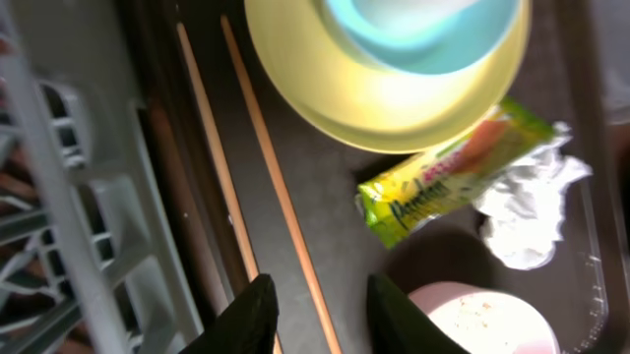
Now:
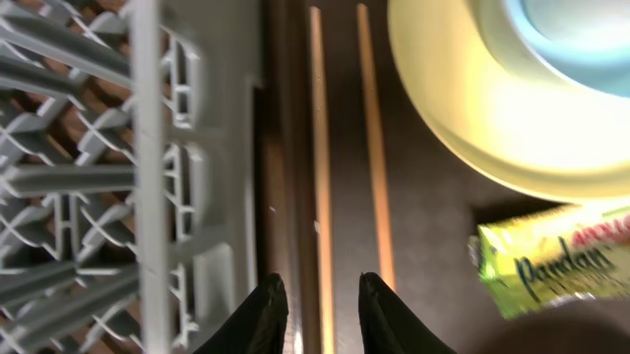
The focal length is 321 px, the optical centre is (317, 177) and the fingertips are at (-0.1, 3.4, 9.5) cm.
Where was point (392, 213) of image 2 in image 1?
[290, 192]
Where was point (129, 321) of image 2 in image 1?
out of view
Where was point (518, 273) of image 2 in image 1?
[392, 213]
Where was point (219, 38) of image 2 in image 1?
[90, 74]
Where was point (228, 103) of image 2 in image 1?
[117, 132]
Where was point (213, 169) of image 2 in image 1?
[118, 195]
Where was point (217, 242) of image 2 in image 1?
[141, 257]
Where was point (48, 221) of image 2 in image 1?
out of view
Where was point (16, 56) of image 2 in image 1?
out of view
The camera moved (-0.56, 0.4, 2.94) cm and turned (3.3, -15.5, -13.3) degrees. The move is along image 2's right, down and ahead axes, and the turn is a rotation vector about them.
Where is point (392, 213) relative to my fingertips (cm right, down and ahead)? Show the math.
Same point in image 1: (290, 192)
Lens distortion: small
With the camera's turn undone = (290, 192) rotated by (-3.3, 15.5, 13.3) degrees = (372, 214)
Shift in x = 372 - 392 = -20 px
Pixels from centre = 372 - 317 = 55 px
Depth = (focal length × move right - pixels from centre × move ahead) / shift = (321 × (-0.56) - 55 × 2.94) / (-20) = (-179.76 - 161.7) / (-20) = -341.46 / (-20) = 17.1 cm
Right of the camera = (x - centre x) × depth / focal length = (392 - 317) × 17.1 / 321 = 4.0 cm
Down from the camera = (y - centre y) × depth / focal length = (213 - 177) × 17.1 / 321 = 1.9 cm
From the fingertips = (right, down, depth) - fingertips = (4.0, 1.9, 17.1) - (-0.1, 3.4, 9.5) = (4.1, -1.5, 7.6) cm
Between the fingers? no
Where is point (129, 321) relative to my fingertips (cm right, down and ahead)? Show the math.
Same point in image 1: out of view, so can't triangulate
Estimated depth ≈ 18.2 cm
Right of the camera ≈ -10.8 cm
Down from the camera ≈ 8.3 cm
From the fingertips = (right, down, depth) - fingertips = (-10.8, 8.3, 18.2) - (-0.1, 3.4, 9.5) = (-10.7, 4.9, 8.7) cm
Between the fingers? no
